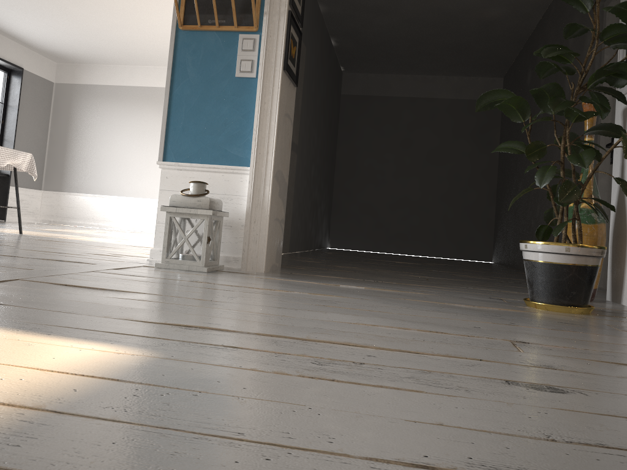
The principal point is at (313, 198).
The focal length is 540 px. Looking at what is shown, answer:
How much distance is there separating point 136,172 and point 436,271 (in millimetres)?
6663

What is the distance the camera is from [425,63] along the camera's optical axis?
8438 mm

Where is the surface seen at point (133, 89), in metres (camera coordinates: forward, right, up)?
(9.86, -3.27, 1.97)

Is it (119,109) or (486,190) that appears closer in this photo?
(486,190)

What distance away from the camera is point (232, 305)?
1.73m

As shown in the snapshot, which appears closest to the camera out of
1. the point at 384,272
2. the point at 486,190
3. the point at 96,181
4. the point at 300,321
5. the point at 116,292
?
the point at 300,321

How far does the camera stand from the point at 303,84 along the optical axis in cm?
599

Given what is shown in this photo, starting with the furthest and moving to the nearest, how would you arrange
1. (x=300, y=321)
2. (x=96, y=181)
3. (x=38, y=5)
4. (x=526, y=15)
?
(x=96, y=181), (x=38, y=5), (x=526, y=15), (x=300, y=321)

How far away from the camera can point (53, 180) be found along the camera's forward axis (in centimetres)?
998

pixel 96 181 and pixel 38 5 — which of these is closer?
pixel 38 5

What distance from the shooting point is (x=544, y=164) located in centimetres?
580

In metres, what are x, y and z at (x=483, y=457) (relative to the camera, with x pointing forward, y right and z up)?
(0.66, 0.21, -0.32)

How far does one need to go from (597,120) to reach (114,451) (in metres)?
4.60

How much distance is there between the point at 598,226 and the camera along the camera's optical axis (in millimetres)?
2901

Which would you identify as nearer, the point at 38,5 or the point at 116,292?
the point at 116,292

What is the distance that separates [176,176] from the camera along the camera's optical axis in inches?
126

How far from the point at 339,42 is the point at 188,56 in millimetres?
4888

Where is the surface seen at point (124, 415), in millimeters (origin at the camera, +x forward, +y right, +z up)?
(700, -244, -282)

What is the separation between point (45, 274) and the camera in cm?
213

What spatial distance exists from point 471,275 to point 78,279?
133 inches

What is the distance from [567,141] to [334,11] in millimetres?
4852

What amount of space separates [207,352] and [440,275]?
11.1 ft

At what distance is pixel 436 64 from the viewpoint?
27.6ft
